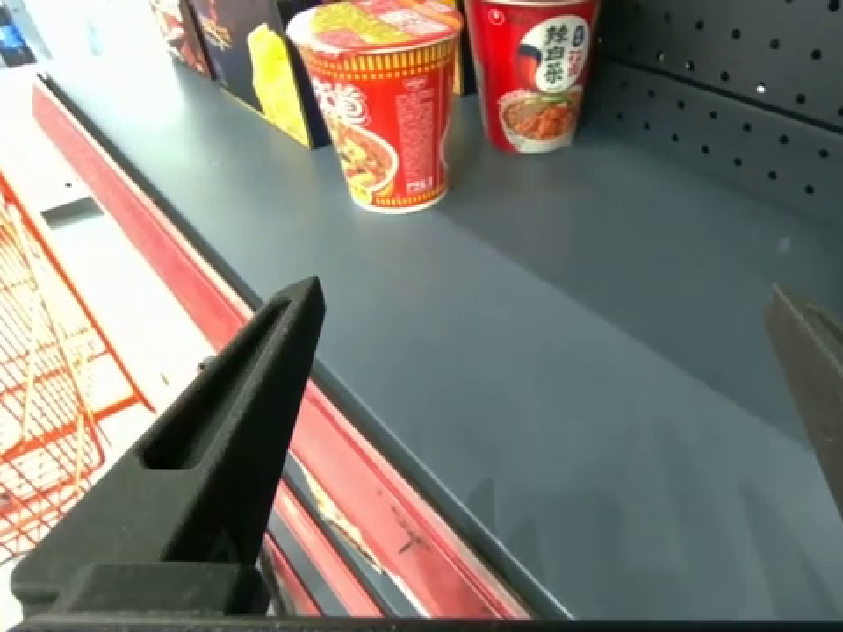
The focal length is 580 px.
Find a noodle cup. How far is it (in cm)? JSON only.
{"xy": [531, 34], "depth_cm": 35.5}
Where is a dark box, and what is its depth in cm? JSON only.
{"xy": [253, 55], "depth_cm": 42.1}
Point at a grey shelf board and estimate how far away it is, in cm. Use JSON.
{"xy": [547, 357], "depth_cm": 26.6}
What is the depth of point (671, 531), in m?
0.21
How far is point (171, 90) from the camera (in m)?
0.48
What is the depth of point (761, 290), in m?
0.30
